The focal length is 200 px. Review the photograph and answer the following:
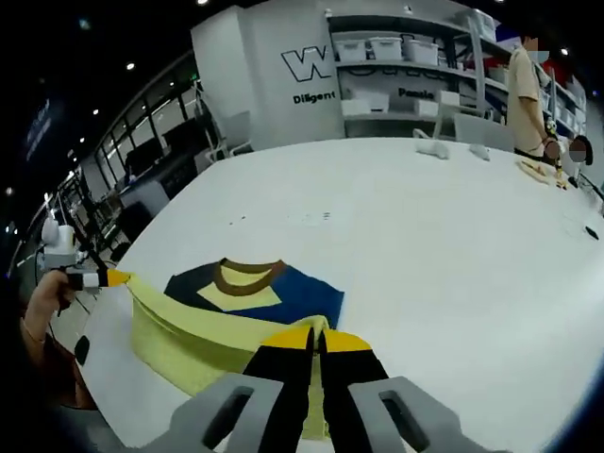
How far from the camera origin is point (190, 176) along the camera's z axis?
195.3 centimetres

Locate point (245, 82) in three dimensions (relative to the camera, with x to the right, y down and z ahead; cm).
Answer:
(-76.0, -175.0, 167.4)

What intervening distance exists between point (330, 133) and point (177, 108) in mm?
2844

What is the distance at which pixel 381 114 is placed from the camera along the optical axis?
1.52 m

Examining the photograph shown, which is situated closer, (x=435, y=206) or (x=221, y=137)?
(x=435, y=206)

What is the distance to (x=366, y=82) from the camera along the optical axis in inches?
69.50

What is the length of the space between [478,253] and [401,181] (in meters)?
0.28

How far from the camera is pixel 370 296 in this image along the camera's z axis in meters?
0.26

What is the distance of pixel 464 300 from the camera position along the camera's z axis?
0.21 metres

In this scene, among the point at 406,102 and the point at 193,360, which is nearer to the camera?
the point at 193,360

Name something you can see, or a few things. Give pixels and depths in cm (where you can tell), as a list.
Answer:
- beige shirt (528,90)
- garment (245,302): 27.6 cm

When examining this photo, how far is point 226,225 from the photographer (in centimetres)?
45.5

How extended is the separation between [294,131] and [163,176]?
167.6 centimetres

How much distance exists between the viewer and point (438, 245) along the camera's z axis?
11.56 inches

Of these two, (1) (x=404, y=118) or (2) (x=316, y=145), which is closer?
(2) (x=316, y=145)

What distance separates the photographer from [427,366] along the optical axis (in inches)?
6.47

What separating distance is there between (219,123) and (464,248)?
2.58 m

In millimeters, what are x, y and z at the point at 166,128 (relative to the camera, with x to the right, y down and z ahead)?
(-2819, -2078, 2654)
